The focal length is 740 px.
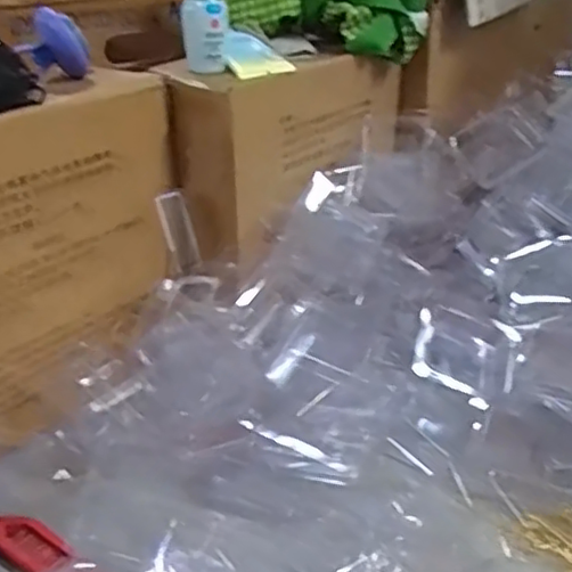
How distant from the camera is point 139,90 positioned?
0.646m

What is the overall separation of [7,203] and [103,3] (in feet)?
1.224

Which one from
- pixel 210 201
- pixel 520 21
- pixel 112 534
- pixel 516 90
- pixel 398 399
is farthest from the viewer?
pixel 520 21

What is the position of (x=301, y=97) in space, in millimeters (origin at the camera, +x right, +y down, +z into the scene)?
(15, -178, 704)

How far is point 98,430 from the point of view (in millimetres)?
615

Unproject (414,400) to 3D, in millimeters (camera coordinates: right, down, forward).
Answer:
(106, 94, 600)

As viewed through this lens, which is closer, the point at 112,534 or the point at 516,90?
the point at 112,534

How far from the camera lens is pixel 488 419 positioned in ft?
2.033

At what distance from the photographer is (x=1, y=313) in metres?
0.593

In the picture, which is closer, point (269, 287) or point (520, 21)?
point (269, 287)

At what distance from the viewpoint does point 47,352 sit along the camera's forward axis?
63.6cm

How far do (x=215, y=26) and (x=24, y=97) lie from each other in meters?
0.186

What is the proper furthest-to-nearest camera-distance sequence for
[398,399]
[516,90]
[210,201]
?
1. [516,90]
2. [210,201]
3. [398,399]

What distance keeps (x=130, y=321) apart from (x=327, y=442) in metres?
0.221

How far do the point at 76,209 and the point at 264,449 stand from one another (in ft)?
0.833

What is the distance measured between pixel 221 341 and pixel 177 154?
179 mm

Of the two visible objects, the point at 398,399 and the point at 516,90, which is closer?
the point at 398,399

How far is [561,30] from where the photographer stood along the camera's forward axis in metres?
0.986

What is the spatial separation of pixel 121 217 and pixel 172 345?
0.404 feet

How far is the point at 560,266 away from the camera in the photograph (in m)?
0.684

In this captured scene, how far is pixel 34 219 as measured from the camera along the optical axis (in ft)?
1.947

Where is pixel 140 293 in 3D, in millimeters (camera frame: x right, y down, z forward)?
(-136, 7, 694)

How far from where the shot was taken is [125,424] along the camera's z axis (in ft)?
2.011
